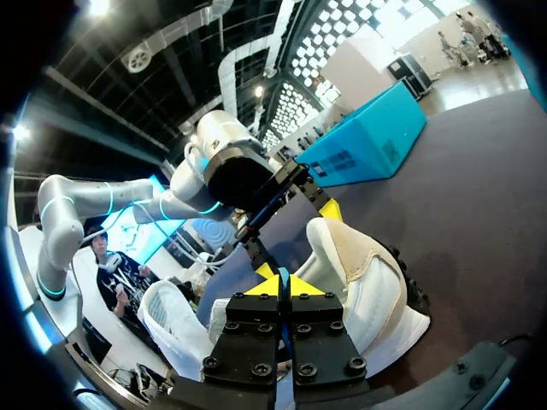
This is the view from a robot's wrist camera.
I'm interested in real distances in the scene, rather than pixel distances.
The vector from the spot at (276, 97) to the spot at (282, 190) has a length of 821.5 cm.
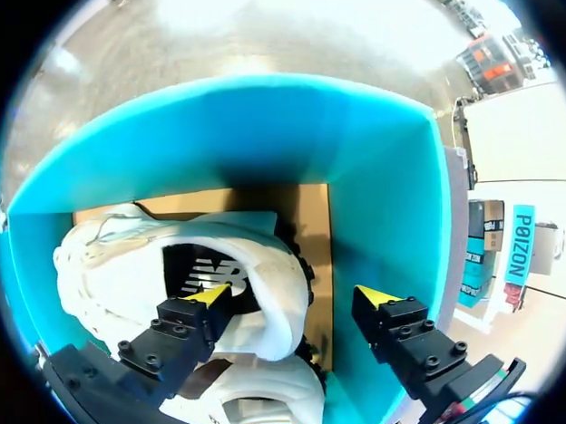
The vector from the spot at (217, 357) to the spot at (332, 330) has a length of 14.3 cm.
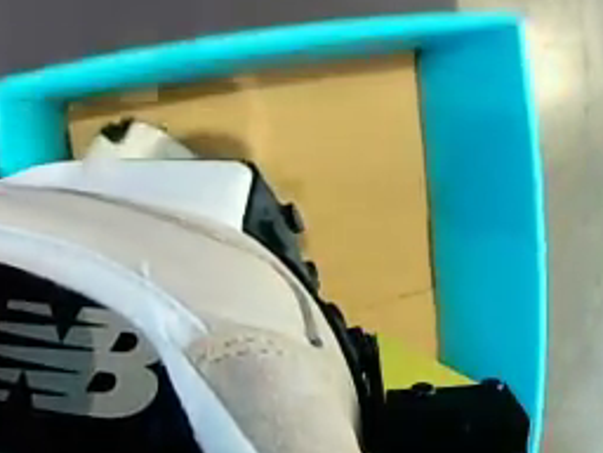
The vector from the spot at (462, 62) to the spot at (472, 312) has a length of 19.7 cm.
